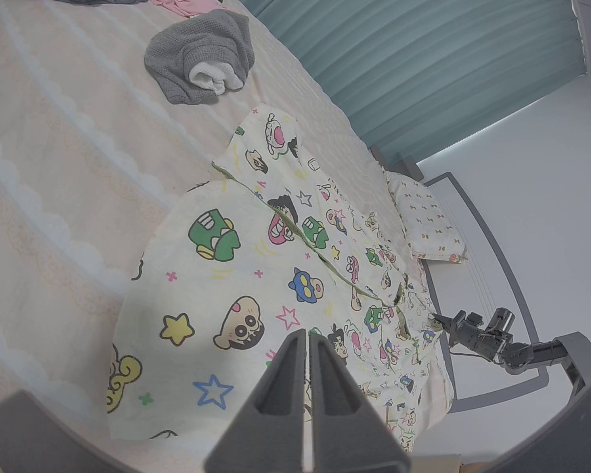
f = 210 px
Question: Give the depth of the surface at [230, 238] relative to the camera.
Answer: 182 millimeters

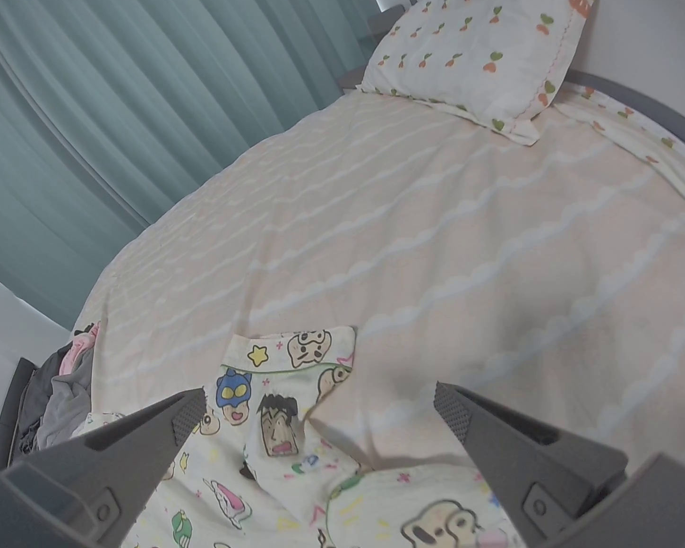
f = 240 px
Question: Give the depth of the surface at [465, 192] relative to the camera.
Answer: 270 millimeters

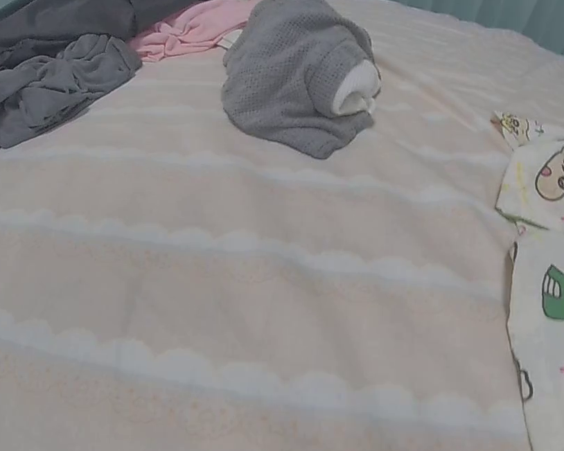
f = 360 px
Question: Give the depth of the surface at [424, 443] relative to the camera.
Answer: 111 millimeters

